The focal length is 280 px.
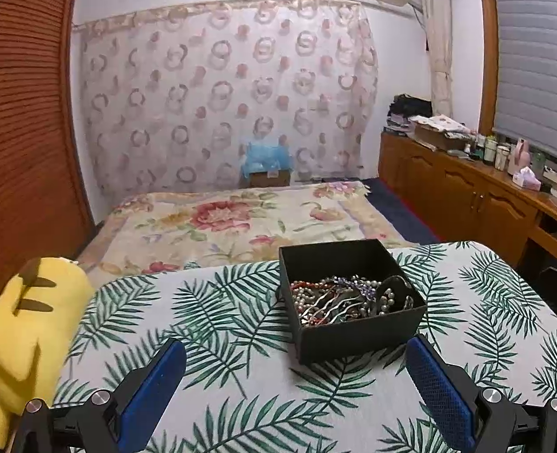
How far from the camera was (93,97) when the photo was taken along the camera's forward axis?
1582mm

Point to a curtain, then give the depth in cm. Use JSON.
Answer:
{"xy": [226, 92], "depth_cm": 184.2}

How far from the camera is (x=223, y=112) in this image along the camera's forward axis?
1905mm

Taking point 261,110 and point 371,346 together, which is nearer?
point 371,346

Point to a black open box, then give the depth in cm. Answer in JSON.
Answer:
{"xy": [349, 310], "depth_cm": 27.7}

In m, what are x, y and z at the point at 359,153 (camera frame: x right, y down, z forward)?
(0.657, -0.620, 2.167)

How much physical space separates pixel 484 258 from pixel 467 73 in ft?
6.47

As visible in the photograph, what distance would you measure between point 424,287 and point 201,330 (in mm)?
290

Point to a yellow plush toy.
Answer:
(28, 328)

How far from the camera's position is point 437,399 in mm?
68

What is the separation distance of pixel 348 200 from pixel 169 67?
1.59m

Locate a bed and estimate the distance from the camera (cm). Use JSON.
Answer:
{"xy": [230, 220], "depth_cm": 116.1}

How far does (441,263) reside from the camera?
0.37 meters

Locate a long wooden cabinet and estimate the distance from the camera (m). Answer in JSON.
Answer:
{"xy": [466, 194], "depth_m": 1.320}

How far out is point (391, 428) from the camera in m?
0.17

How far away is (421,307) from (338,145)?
207.1cm

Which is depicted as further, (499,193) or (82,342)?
(499,193)

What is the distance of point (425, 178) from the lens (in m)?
1.69

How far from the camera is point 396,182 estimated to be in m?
2.04

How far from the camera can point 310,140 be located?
2.10 metres

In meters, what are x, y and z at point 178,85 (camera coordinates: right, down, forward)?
(-0.734, -1.051, 1.733)
